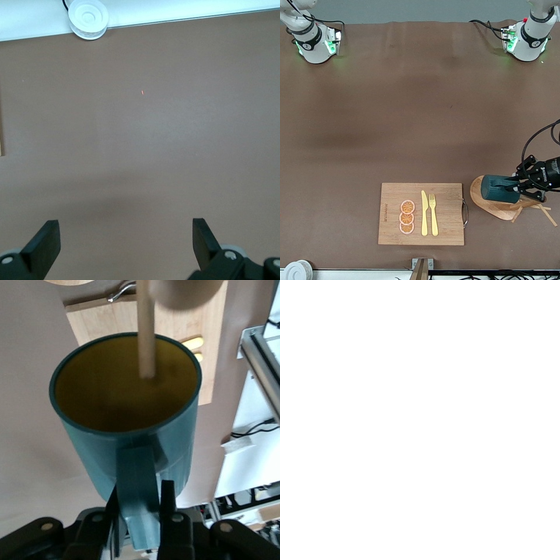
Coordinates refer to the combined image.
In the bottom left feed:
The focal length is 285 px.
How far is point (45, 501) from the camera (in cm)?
99.6
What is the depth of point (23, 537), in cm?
10.3
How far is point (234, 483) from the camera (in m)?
1.394
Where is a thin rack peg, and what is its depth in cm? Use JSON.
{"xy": [146, 331], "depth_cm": 16.0}
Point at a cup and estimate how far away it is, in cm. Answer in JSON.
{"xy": [109, 441], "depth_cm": 13.5}
